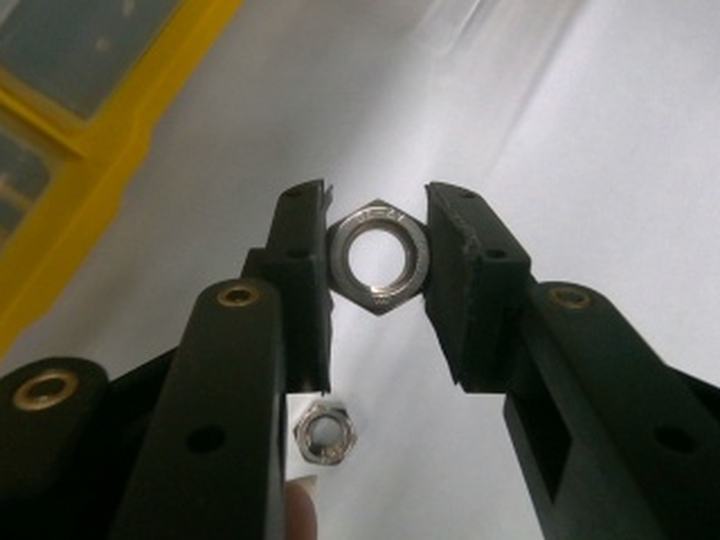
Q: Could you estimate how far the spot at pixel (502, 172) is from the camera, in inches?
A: 8.0
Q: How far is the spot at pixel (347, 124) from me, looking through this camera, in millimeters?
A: 202
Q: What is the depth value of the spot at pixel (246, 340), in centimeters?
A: 7.0
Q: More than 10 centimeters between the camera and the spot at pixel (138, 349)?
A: Yes
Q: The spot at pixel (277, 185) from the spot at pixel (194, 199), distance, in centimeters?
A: 3.4
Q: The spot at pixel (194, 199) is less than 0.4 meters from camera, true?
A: Yes
